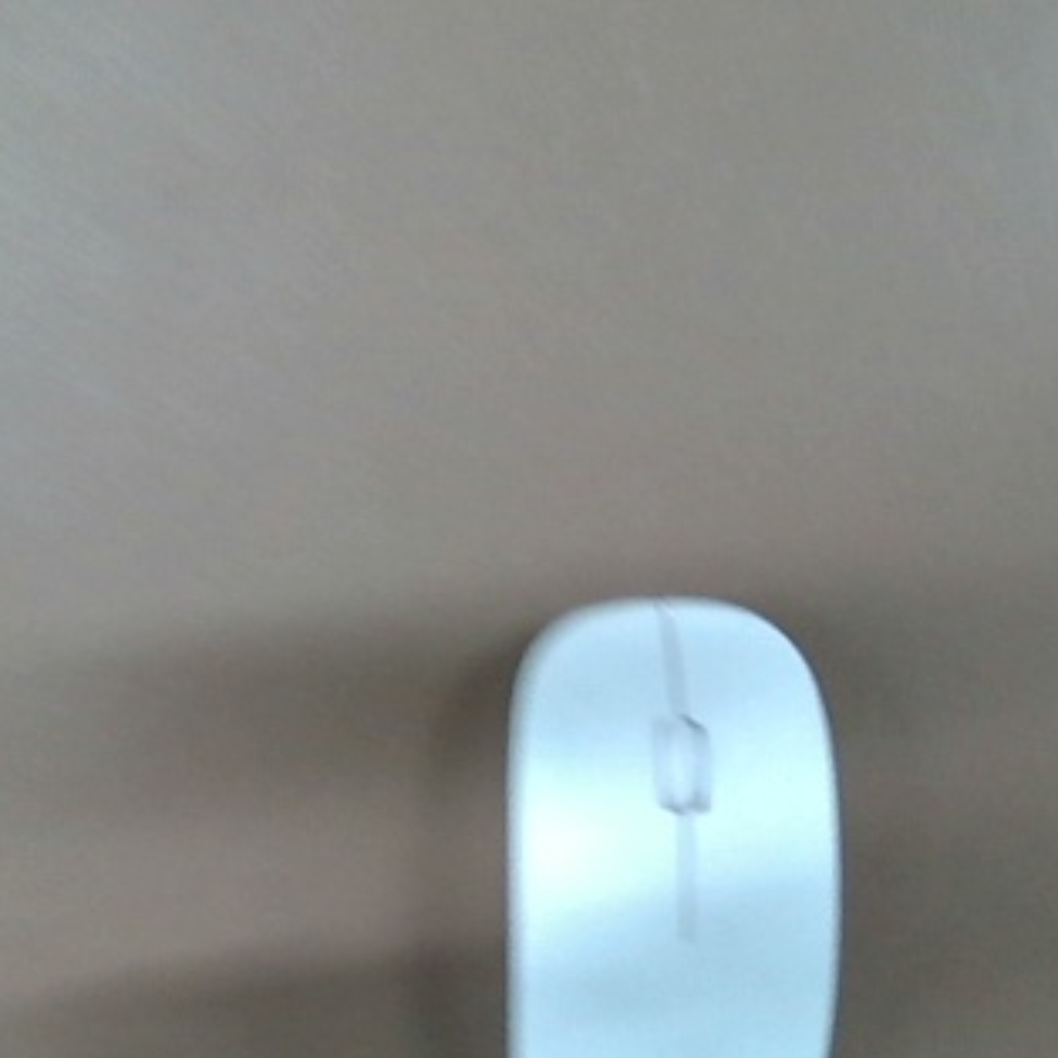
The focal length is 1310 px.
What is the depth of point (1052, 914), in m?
0.258
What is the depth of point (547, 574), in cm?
23.4
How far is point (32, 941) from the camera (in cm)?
23.5
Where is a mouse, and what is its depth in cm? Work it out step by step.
Position in the image: (675, 924)
Edge pixels: (510, 896), (837, 896)
Apparent size = 837 − 510 = 327 px
Actual size ≈ 5.9 cm
Distance = focal length × actual size / apparent size = 1310 × 5.9 / 327 = 23.6 cm
